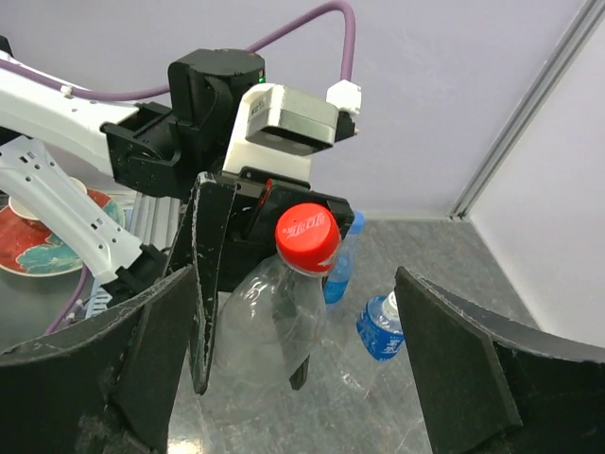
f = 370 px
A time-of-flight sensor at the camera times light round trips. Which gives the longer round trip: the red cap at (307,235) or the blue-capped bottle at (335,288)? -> The blue-capped bottle
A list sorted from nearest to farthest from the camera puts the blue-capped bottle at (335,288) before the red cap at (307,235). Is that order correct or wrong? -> Wrong
